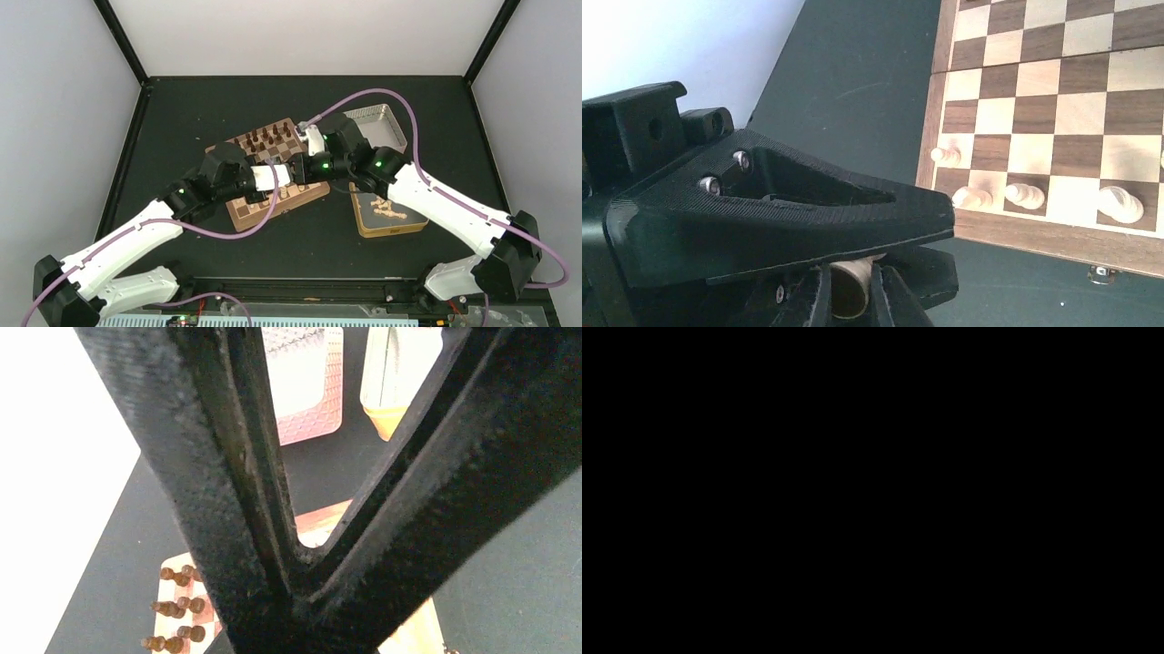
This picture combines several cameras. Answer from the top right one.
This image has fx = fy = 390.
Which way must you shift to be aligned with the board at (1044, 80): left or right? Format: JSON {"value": "right"}
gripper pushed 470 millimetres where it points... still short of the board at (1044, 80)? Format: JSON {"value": false}
